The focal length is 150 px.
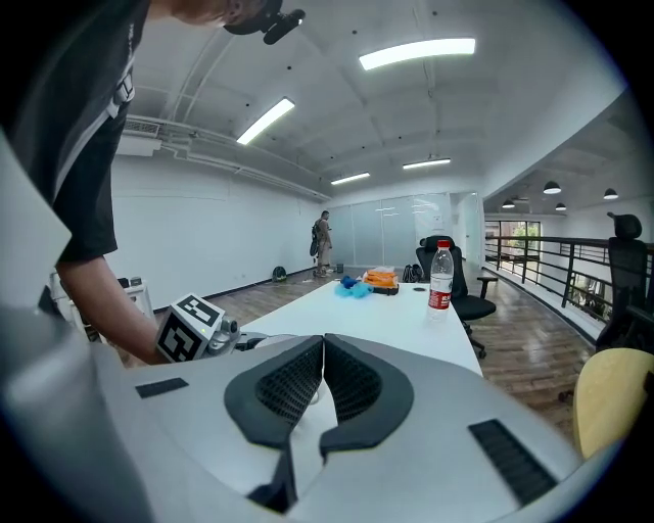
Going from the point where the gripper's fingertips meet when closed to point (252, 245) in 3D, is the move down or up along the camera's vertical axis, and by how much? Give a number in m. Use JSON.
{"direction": "up", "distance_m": 0.411}

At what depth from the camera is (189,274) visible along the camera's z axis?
252.2 cm

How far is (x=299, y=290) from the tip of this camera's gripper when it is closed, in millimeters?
3261

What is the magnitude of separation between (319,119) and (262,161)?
174.8 centimetres

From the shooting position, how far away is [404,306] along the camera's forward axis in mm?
509

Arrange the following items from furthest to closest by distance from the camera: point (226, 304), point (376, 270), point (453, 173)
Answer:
point (453, 173) → point (226, 304) → point (376, 270)

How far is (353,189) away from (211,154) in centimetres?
456.1

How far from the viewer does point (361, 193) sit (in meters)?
5.241

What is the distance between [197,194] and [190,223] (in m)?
0.639

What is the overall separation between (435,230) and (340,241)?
328.2cm

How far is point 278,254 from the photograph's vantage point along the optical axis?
4.419m

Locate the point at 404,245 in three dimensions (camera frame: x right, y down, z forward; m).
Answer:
(2.605, -0.452, 4.658)

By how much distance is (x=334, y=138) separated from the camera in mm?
3459

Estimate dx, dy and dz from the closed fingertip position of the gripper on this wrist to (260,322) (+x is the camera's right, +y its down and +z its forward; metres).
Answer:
(-0.207, 0.158, 0.369)

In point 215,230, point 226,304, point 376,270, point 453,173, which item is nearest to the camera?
point 376,270

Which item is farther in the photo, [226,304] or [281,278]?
[281,278]

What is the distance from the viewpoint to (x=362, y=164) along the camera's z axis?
15.522ft

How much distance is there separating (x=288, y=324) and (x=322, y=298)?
236 millimetres

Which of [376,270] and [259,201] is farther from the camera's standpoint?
[259,201]

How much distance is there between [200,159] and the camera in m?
2.199

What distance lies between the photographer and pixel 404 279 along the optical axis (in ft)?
10.584

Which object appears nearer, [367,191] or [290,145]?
[290,145]

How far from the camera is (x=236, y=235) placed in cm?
338.6

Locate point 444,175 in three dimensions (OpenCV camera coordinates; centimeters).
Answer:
(373.7, -263.0, 372.2)

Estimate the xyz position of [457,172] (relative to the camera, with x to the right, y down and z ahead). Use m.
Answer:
(4.099, -2.691, 3.471)

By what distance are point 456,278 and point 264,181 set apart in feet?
14.539

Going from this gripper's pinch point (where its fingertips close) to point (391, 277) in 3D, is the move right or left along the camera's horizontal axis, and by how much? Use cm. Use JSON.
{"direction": "right", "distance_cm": 31.4}
